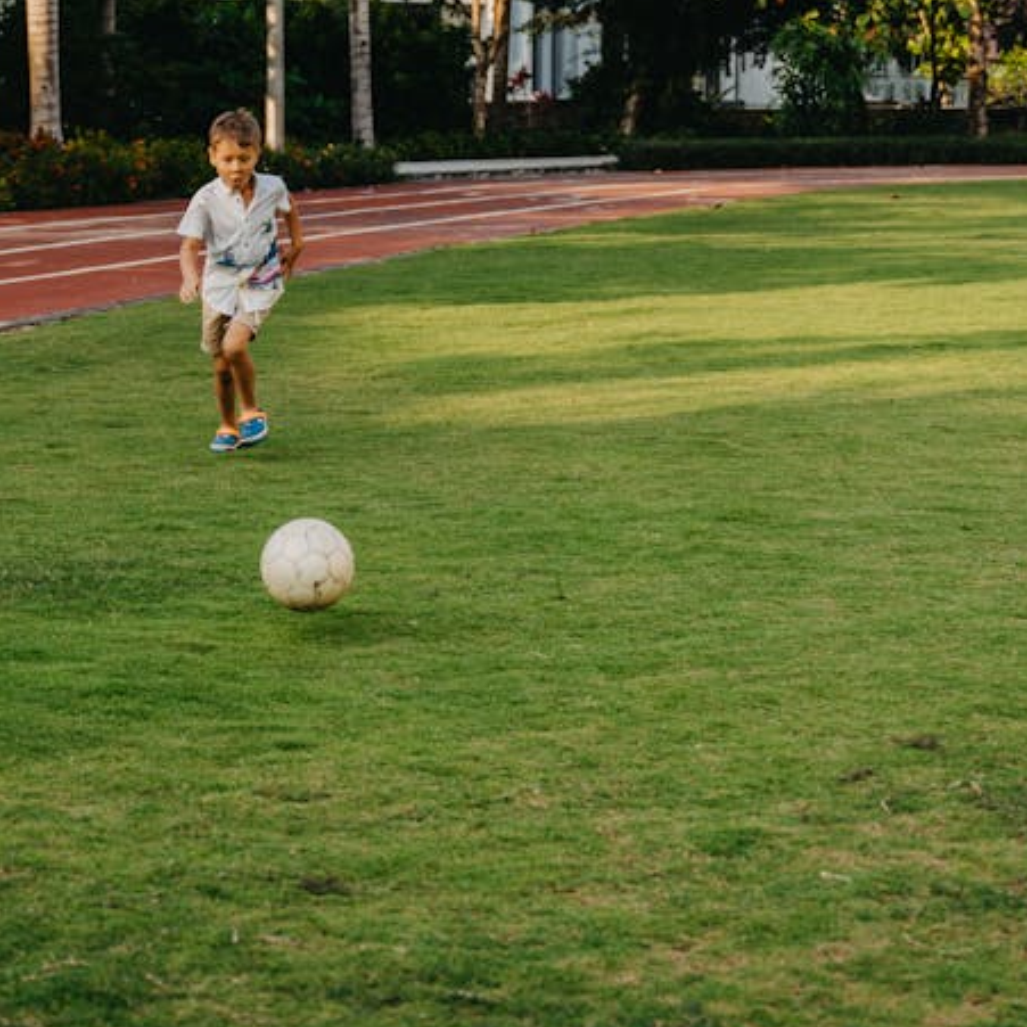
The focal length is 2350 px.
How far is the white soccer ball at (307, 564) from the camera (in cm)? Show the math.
Endpoints: (258, 565), (356, 566)
Real size ≈ 26.5 cm
Size in pixels = √((356 - 258)² + (566 - 565)²) = 98 px
Distance = focal length × real size / size in pixels = 2350 × 26.5 / 98 = 635.5 cm
